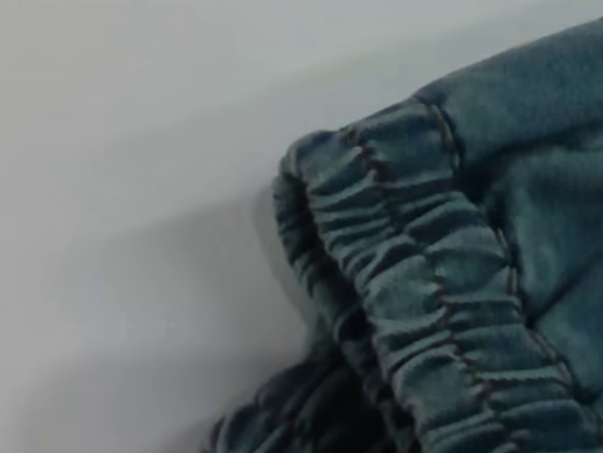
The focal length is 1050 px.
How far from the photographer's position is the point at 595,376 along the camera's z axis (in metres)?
0.219

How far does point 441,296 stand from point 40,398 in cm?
10.1

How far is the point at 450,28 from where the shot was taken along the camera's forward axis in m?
0.320

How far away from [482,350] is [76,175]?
12.6 cm

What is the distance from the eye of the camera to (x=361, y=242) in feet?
0.712

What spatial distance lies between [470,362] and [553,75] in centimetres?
8.0

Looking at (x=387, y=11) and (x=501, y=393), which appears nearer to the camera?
(x=501, y=393)

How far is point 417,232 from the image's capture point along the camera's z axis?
0.219m

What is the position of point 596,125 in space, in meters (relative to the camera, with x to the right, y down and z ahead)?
(0.068, -0.023, 0.245)

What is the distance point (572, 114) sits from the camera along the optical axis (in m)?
0.244

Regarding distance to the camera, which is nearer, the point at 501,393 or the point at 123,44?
the point at 501,393

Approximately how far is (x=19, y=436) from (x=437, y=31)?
0.552ft

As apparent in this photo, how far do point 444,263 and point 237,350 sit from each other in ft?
0.223

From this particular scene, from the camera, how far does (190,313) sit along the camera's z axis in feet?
0.864

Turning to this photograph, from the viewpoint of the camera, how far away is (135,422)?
24.8cm

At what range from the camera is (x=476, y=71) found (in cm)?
24.4

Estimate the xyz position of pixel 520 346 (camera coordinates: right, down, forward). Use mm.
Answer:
(44, 24, 210)

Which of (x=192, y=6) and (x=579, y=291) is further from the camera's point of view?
(x=192, y=6)

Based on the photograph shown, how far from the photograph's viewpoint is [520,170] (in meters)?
0.232

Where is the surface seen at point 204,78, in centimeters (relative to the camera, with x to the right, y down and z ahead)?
(-2.8, -4.2, 30.1)
